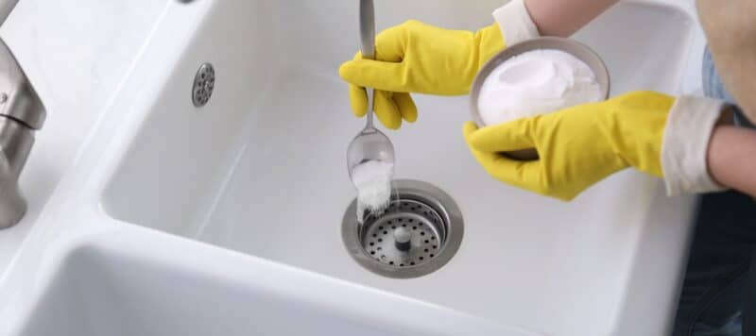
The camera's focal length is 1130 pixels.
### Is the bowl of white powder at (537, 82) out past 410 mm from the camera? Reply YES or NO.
YES.

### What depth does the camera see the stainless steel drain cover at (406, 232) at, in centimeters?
Around 112.8 cm.

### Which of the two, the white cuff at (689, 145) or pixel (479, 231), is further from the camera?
Pixel (479, 231).

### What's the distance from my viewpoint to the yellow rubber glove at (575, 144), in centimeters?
Around 94.0 cm.

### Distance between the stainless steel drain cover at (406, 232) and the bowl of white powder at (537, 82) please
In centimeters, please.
Around 23.6 cm.

